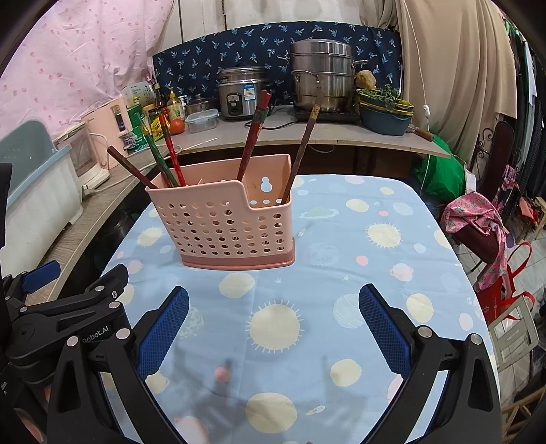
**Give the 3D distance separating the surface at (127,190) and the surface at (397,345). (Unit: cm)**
59.3 cm

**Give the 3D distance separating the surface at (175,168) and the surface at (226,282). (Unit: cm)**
18.1 cm

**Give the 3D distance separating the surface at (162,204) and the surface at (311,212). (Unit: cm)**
26.6 cm

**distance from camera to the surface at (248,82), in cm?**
75.8 cm

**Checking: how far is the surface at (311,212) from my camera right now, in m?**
0.402 m

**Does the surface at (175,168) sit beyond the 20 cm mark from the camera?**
Yes

